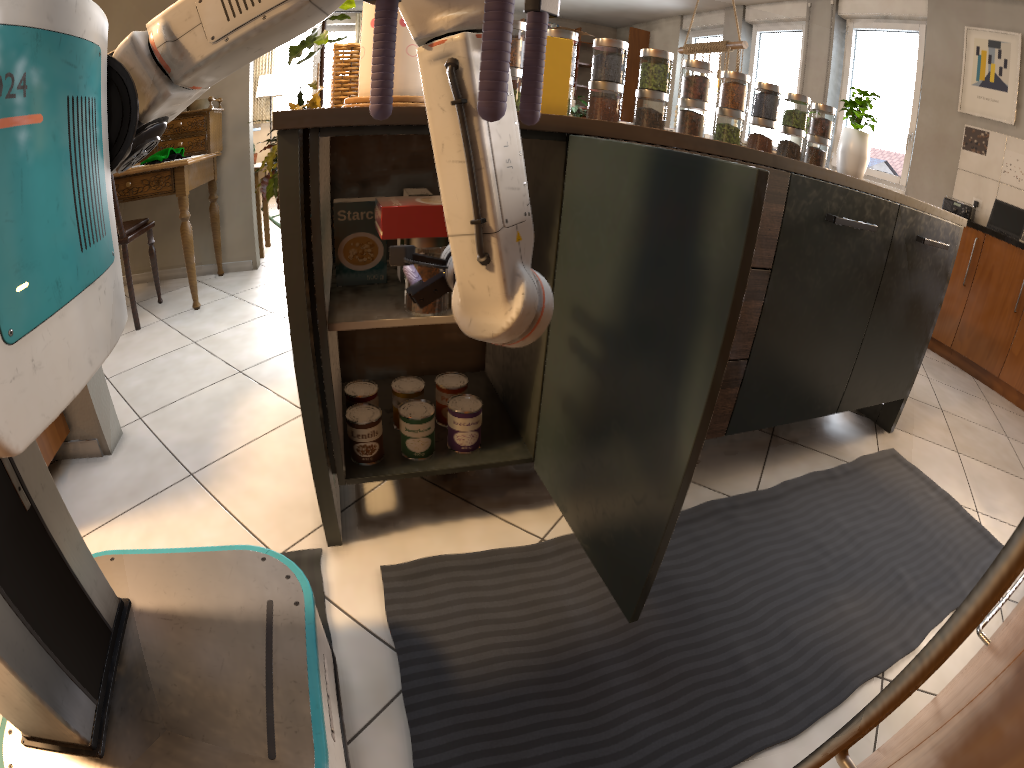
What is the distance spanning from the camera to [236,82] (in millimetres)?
2267

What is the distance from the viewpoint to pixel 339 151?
1060 millimetres

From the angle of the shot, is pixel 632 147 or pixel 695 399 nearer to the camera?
pixel 695 399

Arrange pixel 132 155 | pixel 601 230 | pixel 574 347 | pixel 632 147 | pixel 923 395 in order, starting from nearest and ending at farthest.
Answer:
1. pixel 132 155
2. pixel 632 147
3. pixel 601 230
4. pixel 574 347
5. pixel 923 395

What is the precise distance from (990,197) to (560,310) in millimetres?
3441

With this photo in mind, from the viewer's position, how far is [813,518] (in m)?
1.225

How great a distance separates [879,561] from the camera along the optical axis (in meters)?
1.066

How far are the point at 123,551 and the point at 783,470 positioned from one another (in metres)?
1.686

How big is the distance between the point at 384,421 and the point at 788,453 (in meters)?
1.265

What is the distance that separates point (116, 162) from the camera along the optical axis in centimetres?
35.9

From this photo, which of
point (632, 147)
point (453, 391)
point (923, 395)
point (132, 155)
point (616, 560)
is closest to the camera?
point (132, 155)

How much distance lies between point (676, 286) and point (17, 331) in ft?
2.059

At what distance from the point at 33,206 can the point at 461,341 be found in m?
1.202

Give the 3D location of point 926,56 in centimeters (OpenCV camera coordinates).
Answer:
(297.4, -235.0, 227.1)

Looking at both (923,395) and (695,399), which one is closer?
(695,399)

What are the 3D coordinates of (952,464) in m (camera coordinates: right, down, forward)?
(1.732, 0.317, 1.474)

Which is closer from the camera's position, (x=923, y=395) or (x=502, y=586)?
(x=502, y=586)

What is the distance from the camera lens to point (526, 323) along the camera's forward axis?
48.6 cm

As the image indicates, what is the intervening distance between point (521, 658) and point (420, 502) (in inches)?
19.44

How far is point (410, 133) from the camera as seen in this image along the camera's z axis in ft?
2.387

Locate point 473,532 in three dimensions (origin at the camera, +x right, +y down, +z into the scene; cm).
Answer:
(-8.9, 34.5, 115.5)

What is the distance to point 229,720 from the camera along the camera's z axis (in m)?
0.463

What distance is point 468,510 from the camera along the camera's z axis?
4.000 feet
